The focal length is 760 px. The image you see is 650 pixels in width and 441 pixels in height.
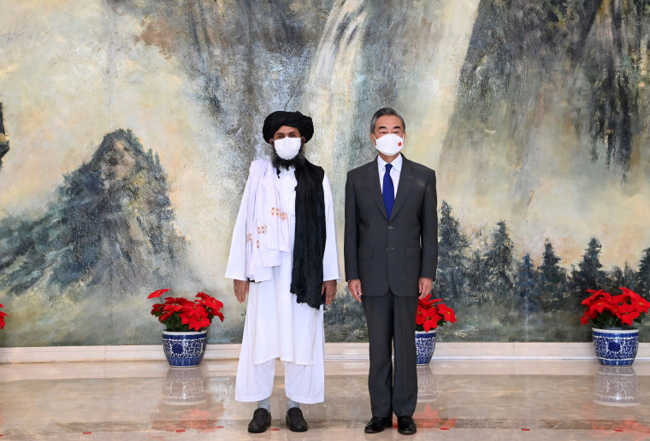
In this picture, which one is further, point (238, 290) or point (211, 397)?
point (211, 397)

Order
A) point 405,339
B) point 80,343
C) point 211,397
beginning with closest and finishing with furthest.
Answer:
point 405,339
point 211,397
point 80,343

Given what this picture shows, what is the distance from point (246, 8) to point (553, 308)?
394 cm

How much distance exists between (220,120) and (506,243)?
2868 mm

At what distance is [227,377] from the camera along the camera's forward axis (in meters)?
6.06

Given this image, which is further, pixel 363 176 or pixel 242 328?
pixel 242 328

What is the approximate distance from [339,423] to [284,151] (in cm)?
163

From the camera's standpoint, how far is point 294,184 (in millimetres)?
4449

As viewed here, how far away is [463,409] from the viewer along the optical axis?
15.9 feet

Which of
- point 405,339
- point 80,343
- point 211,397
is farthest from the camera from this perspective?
point 80,343

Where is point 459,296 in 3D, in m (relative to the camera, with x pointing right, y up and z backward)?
(1.24, -0.70, -6.97)

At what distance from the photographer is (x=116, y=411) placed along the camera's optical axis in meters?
4.84

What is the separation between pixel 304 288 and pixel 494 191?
323 cm

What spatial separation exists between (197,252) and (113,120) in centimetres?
142

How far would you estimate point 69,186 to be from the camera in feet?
22.5

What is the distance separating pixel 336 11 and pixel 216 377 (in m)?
3.43

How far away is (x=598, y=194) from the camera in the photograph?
699 centimetres

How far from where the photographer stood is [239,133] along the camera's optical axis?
696 cm

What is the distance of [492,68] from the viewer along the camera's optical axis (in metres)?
6.96

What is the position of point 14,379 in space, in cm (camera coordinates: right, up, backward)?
(-247, -126, -602)

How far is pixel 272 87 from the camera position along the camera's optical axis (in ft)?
22.8

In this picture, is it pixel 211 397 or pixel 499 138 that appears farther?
pixel 499 138

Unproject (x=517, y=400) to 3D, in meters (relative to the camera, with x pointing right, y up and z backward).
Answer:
(1.31, -1.22, -5.11)
